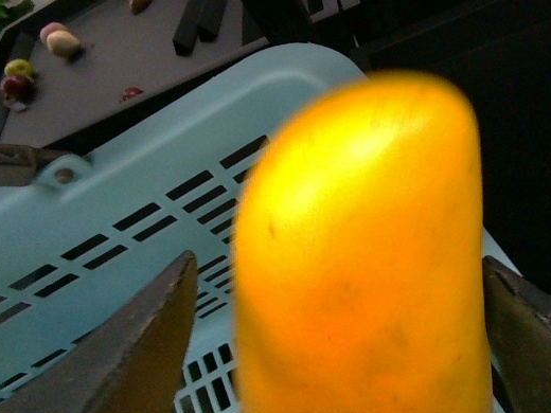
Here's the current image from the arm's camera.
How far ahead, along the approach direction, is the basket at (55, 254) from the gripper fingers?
75 millimeters.
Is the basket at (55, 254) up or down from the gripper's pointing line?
Down.
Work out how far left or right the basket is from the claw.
Left: 122 millimeters.
